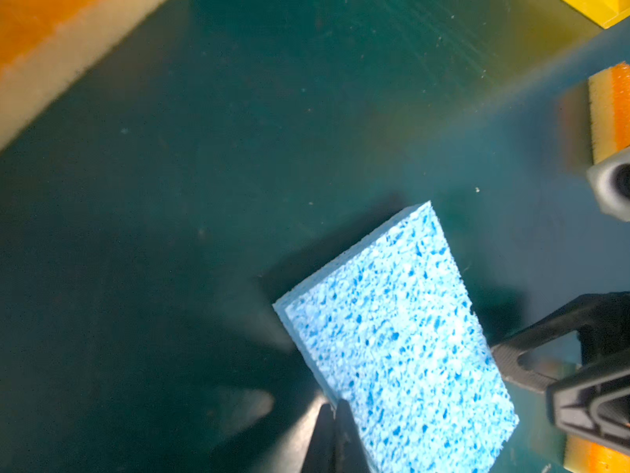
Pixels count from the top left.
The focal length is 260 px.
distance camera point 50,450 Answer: 72 millimeters.
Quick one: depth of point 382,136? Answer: 123 millimeters.
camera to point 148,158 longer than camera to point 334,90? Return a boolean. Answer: False
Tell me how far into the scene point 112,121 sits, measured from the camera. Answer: 85 millimeters.
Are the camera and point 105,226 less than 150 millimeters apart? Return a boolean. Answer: True
